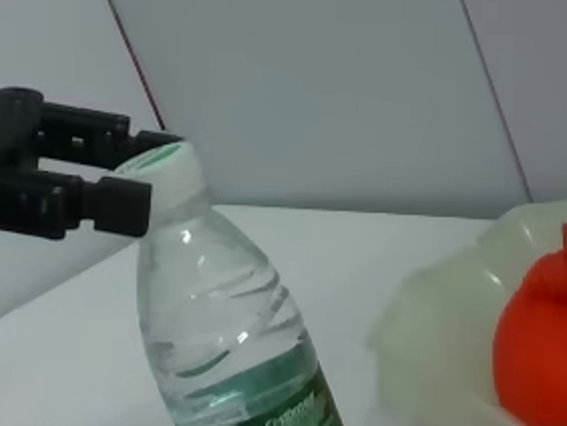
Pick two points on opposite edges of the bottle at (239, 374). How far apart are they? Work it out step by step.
Physical size: about 5.8 cm
Edge pixels: (165, 403), (313, 346)
Size in pixels = sqrt((313 - 165)^2 + (403 - 346)^2) = 159 px
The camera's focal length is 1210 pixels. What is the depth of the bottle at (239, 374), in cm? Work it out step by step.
Depth = focal length * physical size / size in pixels = 1210 * 5.8 / 159 = 44.1 cm
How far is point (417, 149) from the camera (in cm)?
82.1
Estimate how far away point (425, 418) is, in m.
0.463
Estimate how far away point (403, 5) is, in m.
0.767
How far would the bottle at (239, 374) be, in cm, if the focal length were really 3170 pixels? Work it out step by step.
Depth = focal length * physical size / size in pixels = 3170 * 5.8 / 159 = 115.6 cm
